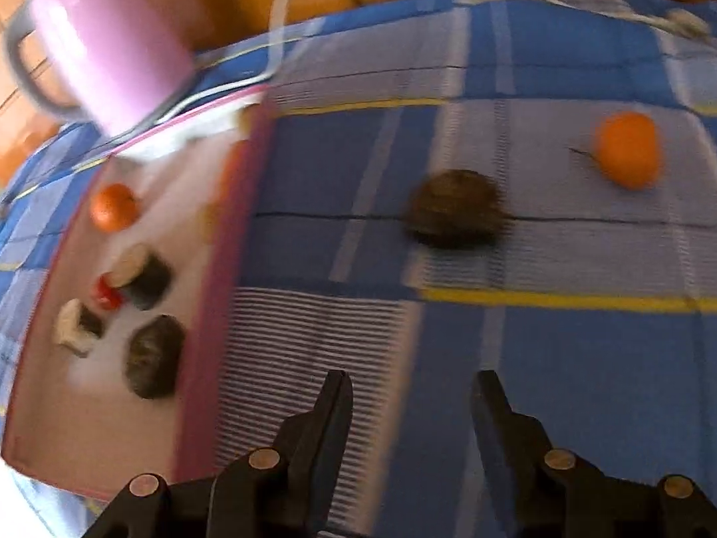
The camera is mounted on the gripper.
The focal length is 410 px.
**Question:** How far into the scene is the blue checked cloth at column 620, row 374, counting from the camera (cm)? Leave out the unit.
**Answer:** 14.4

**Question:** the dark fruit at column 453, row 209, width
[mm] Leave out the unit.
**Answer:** 46

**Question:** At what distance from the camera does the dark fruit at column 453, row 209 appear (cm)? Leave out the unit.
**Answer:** 18.2

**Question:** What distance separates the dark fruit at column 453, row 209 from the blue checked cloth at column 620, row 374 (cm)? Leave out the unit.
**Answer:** 10.1

